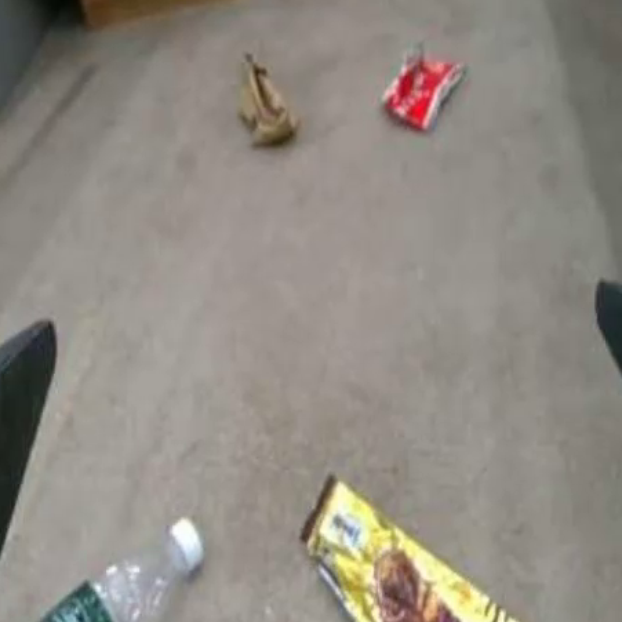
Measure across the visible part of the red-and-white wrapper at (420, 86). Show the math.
True size ≈ 7.6 cm
Edge pixels: (399, 74), (444, 100)
Size in pixels = √((444 − 399)² + (100 − 74)²) = 52 px
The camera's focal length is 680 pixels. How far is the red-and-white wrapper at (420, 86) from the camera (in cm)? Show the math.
Depth = focal length × true size ÷ size in pixels = 680 × 7.6 ÷ 52 = 99.4 cm
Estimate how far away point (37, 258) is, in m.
1.030
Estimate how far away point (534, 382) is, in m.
0.639
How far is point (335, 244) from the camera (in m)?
0.864
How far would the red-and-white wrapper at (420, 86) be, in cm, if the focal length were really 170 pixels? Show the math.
Depth = focal length × true size ÷ size in pixels = 170 × 7.6 ÷ 52 = 24.8 cm
